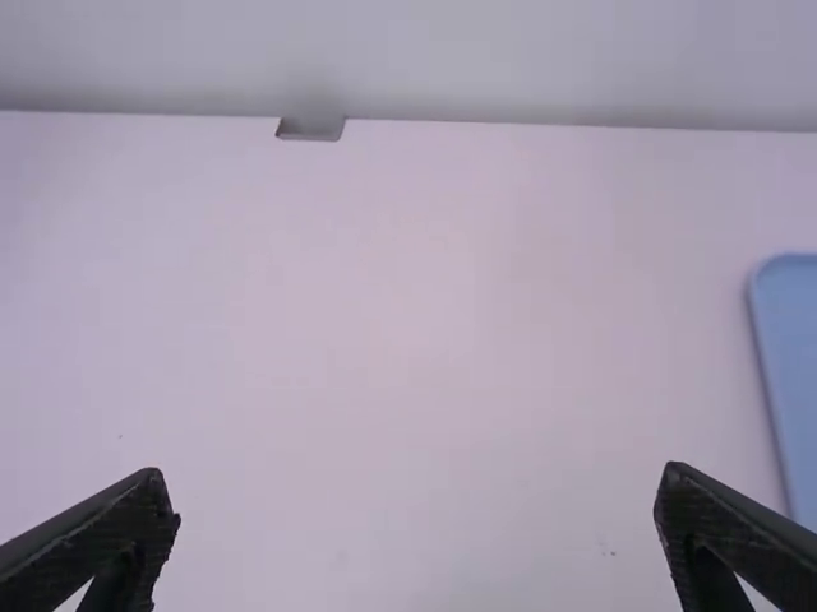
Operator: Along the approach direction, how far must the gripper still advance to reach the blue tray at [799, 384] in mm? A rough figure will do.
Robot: 187
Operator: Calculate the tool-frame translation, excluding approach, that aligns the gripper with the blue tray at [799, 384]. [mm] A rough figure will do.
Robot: 239 right, then 101 down
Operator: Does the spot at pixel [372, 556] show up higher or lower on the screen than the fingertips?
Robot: lower
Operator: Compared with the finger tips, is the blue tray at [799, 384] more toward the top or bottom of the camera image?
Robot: top
